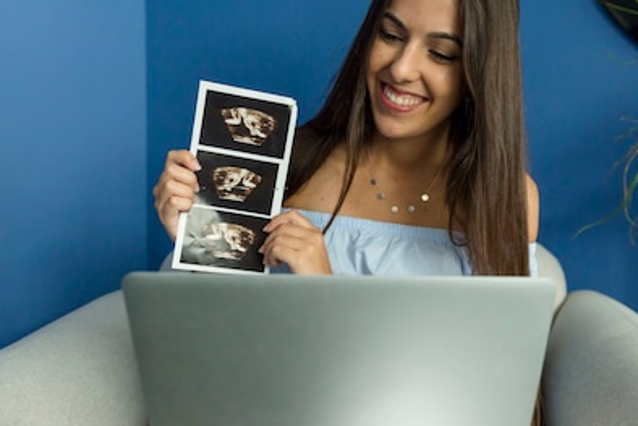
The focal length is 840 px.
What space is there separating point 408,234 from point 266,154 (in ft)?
1.09

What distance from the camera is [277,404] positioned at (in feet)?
2.32

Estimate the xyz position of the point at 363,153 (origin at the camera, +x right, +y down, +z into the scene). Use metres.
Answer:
(0.07, -0.10, 1.37)

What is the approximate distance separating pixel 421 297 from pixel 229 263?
42cm

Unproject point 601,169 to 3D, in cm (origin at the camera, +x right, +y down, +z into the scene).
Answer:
(62, -10, 179)

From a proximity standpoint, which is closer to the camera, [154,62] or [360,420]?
[360,420]

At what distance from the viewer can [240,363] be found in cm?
69

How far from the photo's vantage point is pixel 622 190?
1.78 m

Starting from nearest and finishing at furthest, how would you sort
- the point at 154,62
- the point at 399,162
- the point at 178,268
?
1. the point at 178,268
2. the point at 399,162
3. the point at 154,62

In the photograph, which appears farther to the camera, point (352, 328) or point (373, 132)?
point (373, 132)

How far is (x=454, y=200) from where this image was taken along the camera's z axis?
4.20 ft

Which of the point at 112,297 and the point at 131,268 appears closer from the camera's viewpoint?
the point at 112,297

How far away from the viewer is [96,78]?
1.61 metres

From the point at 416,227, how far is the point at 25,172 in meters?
0.64

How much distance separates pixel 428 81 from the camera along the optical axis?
47.8 inches

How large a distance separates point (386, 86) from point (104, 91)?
2.13ft

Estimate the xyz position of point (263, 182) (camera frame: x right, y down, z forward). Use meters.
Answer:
(-0.07, -0.04, 1.04)

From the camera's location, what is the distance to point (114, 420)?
1126 mm

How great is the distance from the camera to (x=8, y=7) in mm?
1326

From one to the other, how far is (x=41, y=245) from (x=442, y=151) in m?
0.69

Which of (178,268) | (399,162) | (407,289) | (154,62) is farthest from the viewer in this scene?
(154,62)

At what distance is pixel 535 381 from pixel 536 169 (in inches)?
47.6

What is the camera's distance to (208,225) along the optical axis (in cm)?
103
